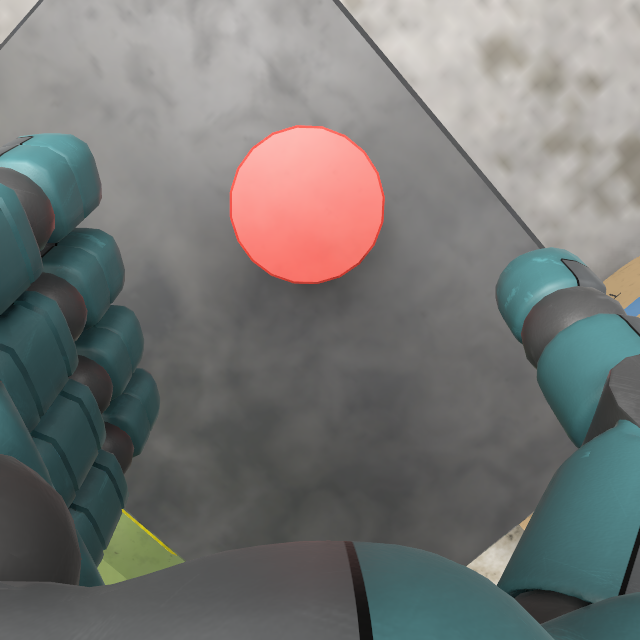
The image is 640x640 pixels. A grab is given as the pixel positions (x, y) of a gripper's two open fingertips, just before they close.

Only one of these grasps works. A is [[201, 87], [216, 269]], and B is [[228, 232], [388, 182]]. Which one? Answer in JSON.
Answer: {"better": "B", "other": "slips"}

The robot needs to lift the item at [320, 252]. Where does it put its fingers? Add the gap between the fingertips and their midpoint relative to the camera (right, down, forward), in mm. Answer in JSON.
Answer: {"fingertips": [[229, 243], [388, 170]], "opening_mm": 90, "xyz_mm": [-6, -58, 268]}

